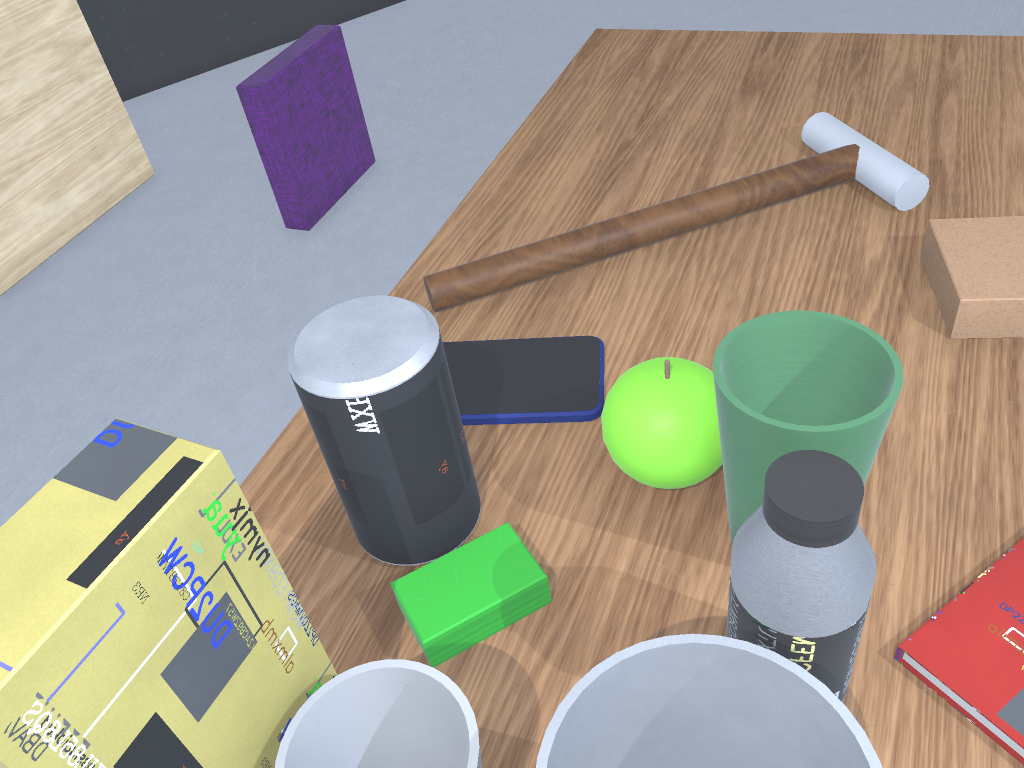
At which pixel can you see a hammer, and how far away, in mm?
(691, 213), 592 mm

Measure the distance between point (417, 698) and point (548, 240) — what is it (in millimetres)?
350

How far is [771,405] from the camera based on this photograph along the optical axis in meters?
0.39

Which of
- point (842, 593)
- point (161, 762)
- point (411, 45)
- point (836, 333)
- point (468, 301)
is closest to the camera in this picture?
point (161, 762)

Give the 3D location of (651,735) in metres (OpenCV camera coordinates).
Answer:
(0.048, 0.120, 0.297)

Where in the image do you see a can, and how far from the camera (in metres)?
(388, 426), 0.362 metres

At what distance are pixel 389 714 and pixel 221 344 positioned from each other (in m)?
1.58

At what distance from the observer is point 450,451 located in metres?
0.40

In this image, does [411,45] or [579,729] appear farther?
[411,45]

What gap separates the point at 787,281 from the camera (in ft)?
1.82

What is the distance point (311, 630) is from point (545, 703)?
4.74 inches

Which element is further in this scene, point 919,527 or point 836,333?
point 919,527

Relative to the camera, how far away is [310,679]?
30.2 cm

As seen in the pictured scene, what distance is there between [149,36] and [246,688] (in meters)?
2.97

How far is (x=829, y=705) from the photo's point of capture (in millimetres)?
241

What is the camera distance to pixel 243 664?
26.6 centimetres

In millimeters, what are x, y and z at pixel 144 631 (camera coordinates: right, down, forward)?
(-95, 64, 226)

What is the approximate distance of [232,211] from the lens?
86.04 inches

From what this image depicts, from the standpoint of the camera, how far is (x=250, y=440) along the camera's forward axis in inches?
61.24
